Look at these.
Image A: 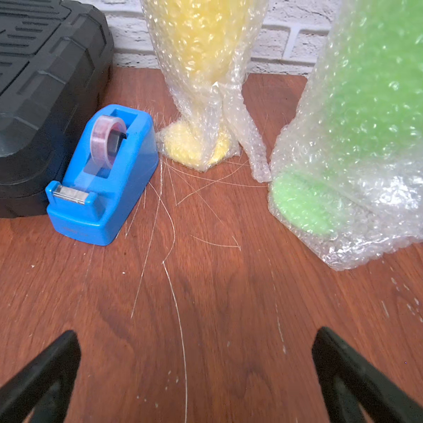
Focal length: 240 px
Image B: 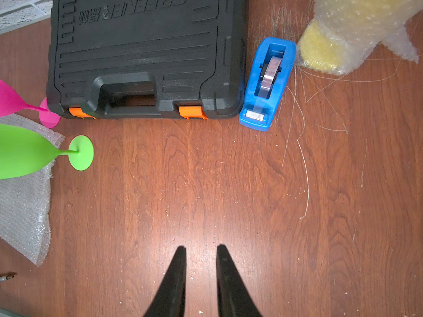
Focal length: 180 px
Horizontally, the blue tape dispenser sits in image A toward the left.
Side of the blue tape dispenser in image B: right.
